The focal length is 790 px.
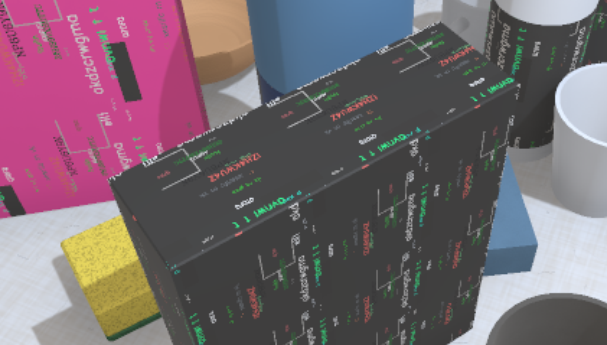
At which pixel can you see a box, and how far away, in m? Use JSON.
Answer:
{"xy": [326, 230], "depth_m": 0.329}

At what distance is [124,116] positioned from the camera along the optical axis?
1.749ft

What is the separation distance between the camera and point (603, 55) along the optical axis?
1.916 feet

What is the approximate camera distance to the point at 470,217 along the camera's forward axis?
0.396 meters

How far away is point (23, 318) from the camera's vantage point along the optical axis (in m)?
0.525

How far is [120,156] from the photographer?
1.833 ft

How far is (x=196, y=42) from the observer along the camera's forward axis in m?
0.703

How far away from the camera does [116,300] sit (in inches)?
19.16
